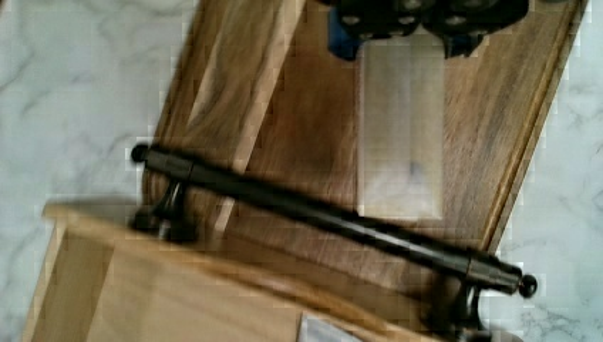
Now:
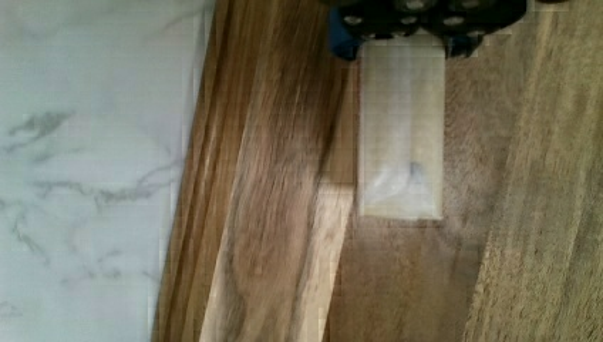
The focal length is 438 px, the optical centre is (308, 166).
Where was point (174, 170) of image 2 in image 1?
[195, 1]
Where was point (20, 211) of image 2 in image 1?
[102, 18]
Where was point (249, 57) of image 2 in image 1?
out of view
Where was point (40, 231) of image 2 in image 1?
[111, 31]
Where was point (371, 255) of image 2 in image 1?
[303, 59]
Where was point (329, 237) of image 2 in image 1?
[279, 45]
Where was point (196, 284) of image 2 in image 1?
[198, 64]
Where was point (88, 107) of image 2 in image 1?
out of view
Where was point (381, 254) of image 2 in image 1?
[309, 59]
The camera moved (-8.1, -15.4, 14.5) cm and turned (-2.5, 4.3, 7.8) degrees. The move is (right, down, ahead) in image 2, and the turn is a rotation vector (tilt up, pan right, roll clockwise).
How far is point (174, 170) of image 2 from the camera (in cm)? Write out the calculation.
Match in image 1: (195, 1)
Lens distortion: small
With the camera's turn undone = (195, 1) rotated by (2.5, -4.3, -7.8) degrees = (133, -6)
Disparity in y = -6 - 170 = -176 px
Pixels from centre = -6 - 166 = -172 px
Depth = (focal length · move down - pixels from centre · move ahead) / disparity = (438 · (-15.4) - (-172) · 14.5) / (-176) = (-6745.2 - (-2494)) / (-176) = -4251.2 / (-176) = 24.2 cm
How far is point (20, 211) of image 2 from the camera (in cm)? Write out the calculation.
Match in image 1: (102, 18)
Lens distortion: small
With the camera's turn undone = (102, 18) rotated by (2.5, -4.3, -7.8) degrees = (36, 23)
Disparity in y = 23 - 211 = -188 px
Pixels from centre = 23 - 166 = -143 px
Depth = (focal length · move down - pixels from centre · move ahead) / disparity = (438 · (-15.4) - (-143) · 14.5) / (-188) = (-6745.2 - (-2073.5)) / (-188) = -4671.7 / (-188) = 24.8 cm
